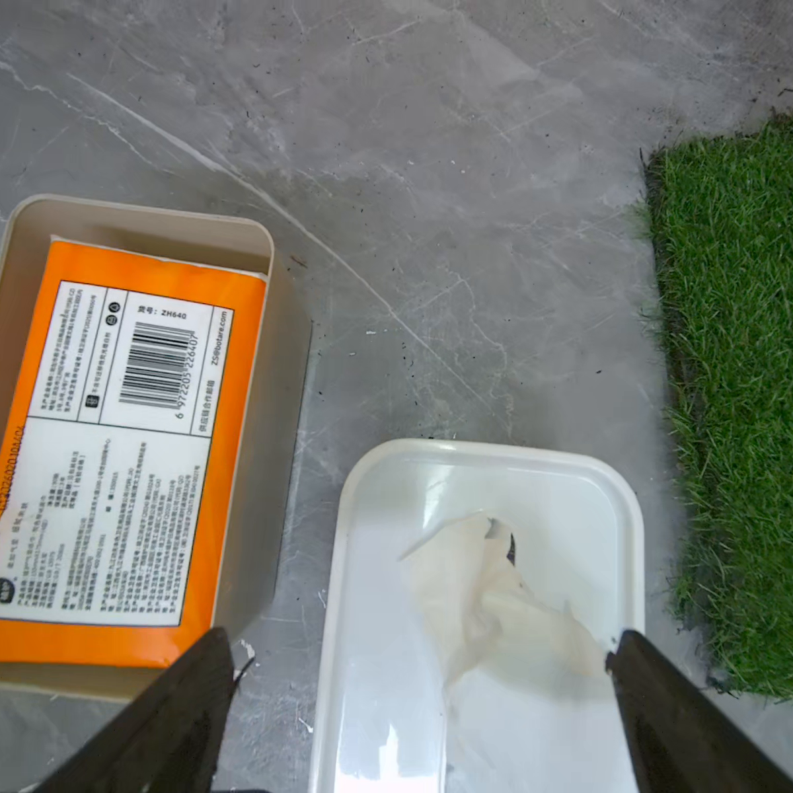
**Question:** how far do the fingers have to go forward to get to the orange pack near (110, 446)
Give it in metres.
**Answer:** 0.087 m

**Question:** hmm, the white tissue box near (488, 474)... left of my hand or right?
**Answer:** right

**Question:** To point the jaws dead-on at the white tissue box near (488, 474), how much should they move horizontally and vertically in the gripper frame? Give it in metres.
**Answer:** 0.029 m right and 0.021 m down

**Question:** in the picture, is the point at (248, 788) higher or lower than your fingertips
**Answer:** lower

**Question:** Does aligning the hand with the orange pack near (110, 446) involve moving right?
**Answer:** no

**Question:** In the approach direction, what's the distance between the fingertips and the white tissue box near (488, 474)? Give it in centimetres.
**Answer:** 8.9 cm

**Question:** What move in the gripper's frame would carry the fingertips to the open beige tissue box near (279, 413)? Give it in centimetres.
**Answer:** 7.1 cm left, 2.1 cm down and 13.8 cm forward

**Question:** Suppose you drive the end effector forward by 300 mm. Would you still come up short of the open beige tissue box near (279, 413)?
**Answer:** no

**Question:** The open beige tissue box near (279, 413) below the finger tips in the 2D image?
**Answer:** no

